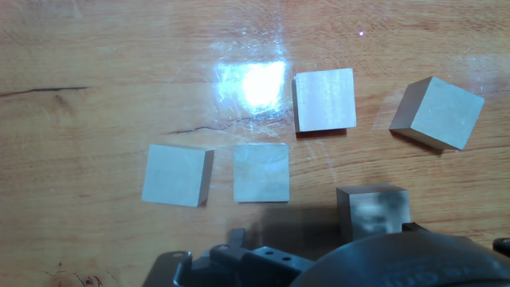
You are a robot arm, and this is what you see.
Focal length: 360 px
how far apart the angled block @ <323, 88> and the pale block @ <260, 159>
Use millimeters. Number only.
96
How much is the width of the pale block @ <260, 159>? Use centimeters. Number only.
5.6
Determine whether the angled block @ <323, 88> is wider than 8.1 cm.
no
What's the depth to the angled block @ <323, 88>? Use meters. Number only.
0.368
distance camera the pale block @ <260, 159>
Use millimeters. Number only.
367
